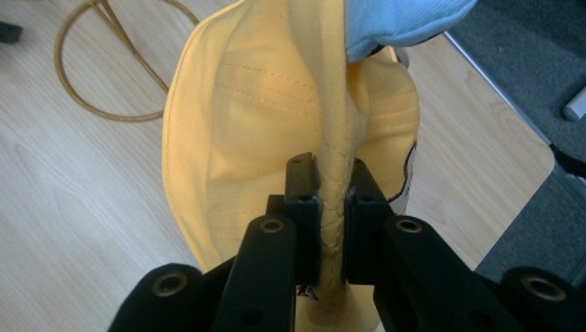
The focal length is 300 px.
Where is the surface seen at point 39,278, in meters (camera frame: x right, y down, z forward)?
(-0.238, 0.107, 0.281)

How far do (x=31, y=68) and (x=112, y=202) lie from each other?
0.17 m

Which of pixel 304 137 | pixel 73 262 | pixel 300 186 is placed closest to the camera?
pixel 300 186

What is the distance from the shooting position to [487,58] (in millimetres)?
1168

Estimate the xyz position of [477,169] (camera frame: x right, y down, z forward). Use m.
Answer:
(0.233, 0.005, 0.376)

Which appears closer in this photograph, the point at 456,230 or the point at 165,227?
the point at 165,227

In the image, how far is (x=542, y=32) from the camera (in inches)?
48.59

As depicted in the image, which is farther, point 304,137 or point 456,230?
point 456,230

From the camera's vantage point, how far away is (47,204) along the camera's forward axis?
294mm

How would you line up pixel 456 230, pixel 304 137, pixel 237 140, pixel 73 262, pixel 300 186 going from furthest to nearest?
pixel 456 230
pixel 73 262
pixel 237 140
pixel 304 137
pixel 300 186

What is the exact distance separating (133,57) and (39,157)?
14.1 centimetres

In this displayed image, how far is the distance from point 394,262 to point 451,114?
14.92 inches

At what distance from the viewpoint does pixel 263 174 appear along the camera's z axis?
0.491 feet

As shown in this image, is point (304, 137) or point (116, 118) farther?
point (116, 118)

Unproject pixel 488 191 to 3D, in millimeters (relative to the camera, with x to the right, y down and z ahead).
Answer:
(245, 32, 373)

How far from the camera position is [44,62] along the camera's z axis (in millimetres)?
319

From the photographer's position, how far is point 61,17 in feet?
1.09

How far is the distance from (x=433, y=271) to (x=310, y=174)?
0.05m

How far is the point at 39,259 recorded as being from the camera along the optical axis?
0.932 feet

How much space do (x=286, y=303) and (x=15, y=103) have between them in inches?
15.43

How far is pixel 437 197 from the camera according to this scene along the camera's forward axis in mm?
360

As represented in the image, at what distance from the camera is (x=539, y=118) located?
1167 millimetres

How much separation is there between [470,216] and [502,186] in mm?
63
